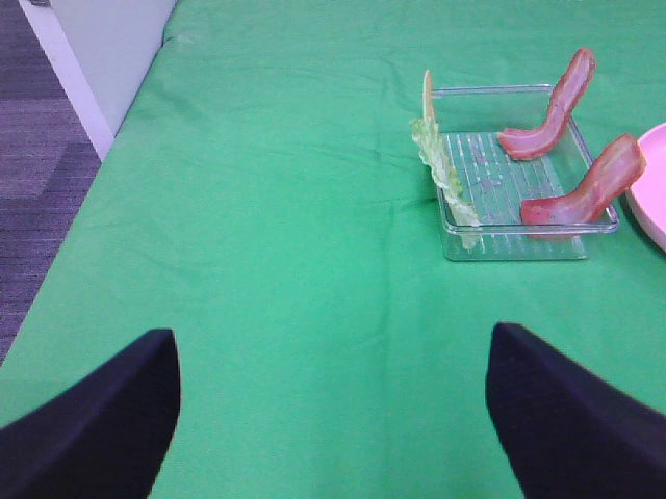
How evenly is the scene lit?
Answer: Brightly and fairly evenly
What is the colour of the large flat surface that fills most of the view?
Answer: Green
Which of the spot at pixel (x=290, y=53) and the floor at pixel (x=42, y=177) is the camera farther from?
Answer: The floor at pixel (x=42, y=177).
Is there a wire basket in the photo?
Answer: Yes, there is a wire basket in the photo.
